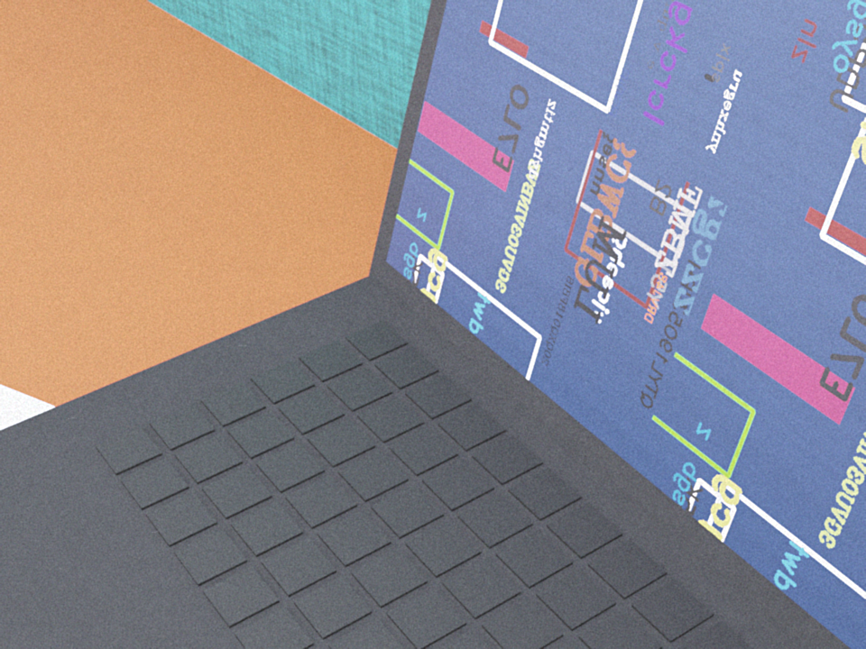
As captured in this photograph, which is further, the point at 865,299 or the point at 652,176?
the point at 652,176

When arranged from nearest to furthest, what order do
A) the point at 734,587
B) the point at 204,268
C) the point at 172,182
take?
the point at 734,587, the point at 204,268, the point at 172,182

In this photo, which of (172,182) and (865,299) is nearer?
(865,299)

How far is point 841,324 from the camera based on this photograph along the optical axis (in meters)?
0.347

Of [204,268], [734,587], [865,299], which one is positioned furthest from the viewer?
[204,268]

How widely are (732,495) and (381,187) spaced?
9.94 inches

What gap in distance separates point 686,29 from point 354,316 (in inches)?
6.70

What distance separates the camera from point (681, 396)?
394mm

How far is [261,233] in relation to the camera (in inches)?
22.03

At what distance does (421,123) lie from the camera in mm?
477

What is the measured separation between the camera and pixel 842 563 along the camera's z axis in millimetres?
355

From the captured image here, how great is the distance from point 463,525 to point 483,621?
0.122ft

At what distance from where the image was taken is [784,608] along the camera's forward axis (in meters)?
0.373

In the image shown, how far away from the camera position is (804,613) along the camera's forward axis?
14.46 inches

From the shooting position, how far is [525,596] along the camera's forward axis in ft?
1.263

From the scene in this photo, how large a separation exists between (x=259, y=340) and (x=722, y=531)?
0.181m

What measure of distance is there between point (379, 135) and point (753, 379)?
288mm

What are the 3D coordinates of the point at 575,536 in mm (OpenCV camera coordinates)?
(42, 63, 401)

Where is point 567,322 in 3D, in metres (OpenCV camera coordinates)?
(0.042, -0.001, 0.429)

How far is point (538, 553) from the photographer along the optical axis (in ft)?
1.300

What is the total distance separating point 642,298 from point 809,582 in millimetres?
94

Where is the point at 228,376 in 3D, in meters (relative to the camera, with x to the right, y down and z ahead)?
(-0.070, 0.018, 0.467)

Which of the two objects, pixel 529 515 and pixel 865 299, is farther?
pixel 529 515
